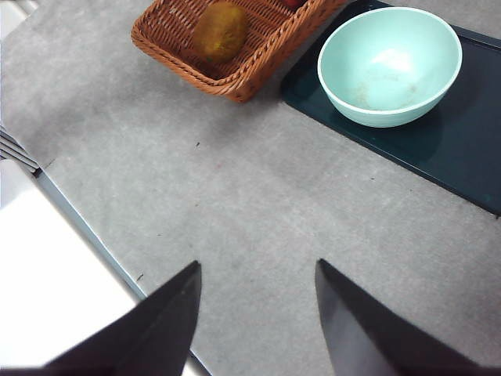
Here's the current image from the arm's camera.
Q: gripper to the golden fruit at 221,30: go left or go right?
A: left
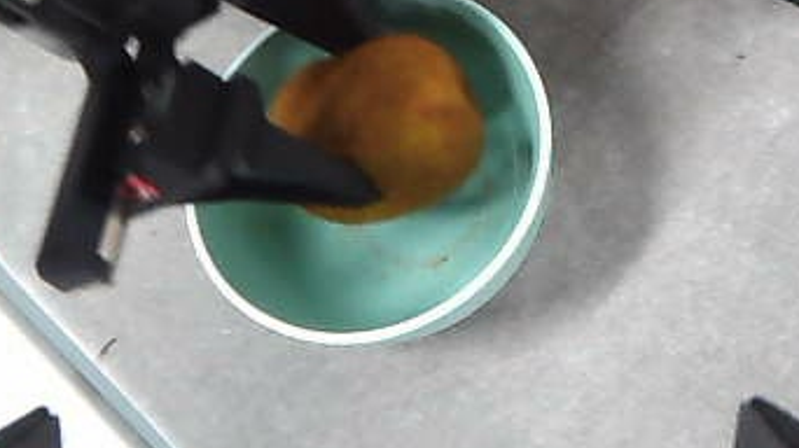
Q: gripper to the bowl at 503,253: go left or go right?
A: right
